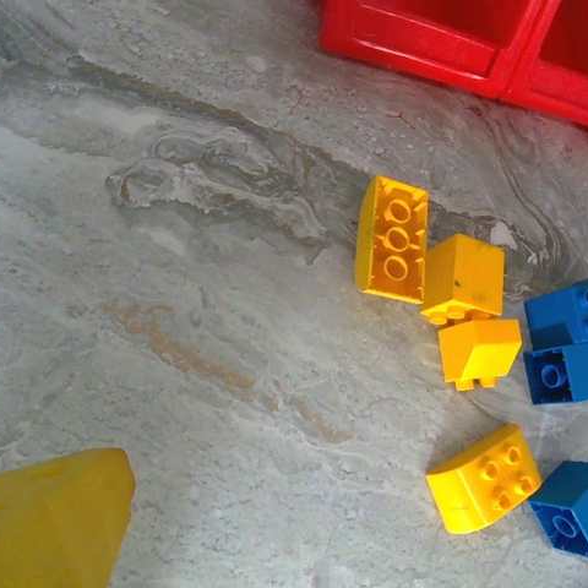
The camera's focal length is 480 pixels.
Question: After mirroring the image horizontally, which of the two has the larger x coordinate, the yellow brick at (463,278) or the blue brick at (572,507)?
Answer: the yellow brick

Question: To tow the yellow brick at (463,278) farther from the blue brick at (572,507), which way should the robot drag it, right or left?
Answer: left

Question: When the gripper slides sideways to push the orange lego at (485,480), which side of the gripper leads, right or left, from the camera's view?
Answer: right

